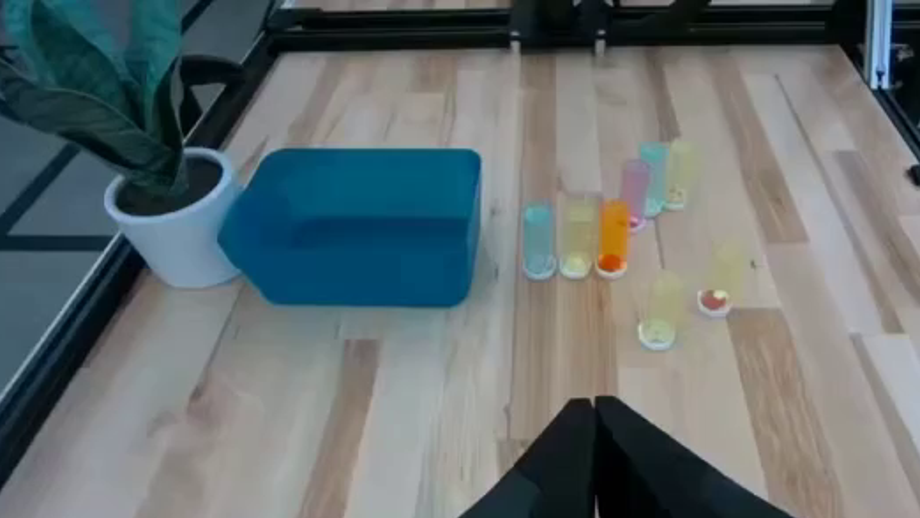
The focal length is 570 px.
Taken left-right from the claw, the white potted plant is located 27.9 cm left.
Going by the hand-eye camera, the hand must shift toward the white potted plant up.
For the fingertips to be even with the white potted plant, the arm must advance 26.3 cm.
